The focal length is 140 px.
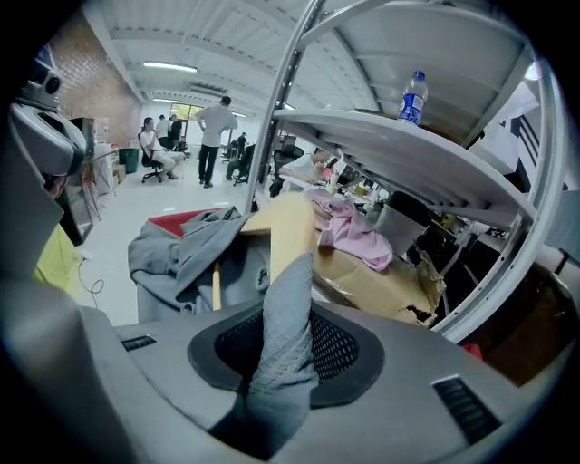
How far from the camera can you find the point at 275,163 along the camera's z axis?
182.1 centimetres

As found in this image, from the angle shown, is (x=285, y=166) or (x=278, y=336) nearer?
(x=278, y=336)

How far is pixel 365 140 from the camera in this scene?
271mm

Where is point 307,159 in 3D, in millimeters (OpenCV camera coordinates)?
(212, -820, 1459)

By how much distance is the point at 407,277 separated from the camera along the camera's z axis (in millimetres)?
278

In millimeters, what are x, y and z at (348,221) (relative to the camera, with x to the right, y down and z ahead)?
(156, -24, 345)

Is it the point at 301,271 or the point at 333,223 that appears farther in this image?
the point at 333,223

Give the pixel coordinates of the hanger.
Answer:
(285, 227)

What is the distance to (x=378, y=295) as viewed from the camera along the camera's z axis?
0.24 metres

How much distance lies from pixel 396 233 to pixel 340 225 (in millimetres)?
401

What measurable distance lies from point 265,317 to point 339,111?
1.044ft

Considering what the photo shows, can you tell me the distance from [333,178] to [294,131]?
67.9cm

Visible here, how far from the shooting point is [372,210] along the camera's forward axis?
54.28 inches

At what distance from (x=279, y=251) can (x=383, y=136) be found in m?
0.28

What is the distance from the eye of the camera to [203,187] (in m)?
2.66

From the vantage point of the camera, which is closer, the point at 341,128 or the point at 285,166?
the point at 341,128

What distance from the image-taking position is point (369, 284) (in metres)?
0.25

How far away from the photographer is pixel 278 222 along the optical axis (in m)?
0.12
